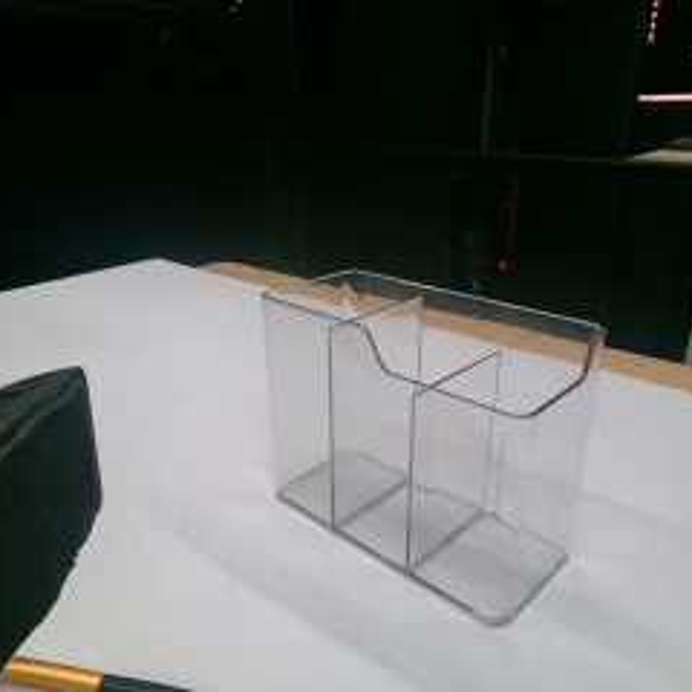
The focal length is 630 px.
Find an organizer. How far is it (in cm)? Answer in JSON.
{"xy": [433, 433], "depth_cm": 21.9}
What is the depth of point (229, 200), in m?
1.466
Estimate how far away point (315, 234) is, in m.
1.693
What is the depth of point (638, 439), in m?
0.355
